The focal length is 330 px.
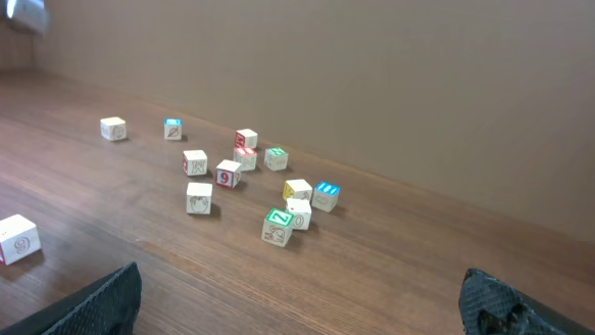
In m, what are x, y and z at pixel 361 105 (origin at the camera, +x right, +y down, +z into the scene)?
(0.117, -0.112, 0.598)

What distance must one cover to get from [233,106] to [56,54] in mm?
522

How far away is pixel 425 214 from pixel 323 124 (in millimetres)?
249

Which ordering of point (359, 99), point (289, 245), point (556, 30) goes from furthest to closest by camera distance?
1. point (359, 99)
2. point (556, 30)
3. point (289, 245)

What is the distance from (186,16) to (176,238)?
489 mm

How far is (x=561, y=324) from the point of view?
6.3cm

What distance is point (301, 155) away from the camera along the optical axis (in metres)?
0.652

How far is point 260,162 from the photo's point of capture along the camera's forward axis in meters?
0.591

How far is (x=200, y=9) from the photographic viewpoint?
64.8cm

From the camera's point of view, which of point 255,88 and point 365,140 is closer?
point 365,140

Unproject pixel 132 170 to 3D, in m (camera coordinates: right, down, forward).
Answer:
(-0.246, 0.004, 0.494)

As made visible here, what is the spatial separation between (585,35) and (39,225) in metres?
0.725

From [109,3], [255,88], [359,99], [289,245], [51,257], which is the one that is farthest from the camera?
[109,3]

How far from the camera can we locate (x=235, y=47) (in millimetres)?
650

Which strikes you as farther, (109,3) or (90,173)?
(109,3)

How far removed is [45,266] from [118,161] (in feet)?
0.742

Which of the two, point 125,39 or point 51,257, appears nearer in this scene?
point 51,257

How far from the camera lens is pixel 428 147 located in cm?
58.1

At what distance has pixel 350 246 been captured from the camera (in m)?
0.418

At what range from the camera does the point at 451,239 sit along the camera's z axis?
47.4 cm

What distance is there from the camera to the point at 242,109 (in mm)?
696

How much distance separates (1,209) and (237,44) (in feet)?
1.483

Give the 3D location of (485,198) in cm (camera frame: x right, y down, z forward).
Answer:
(33.1, 5.5, 57.6)
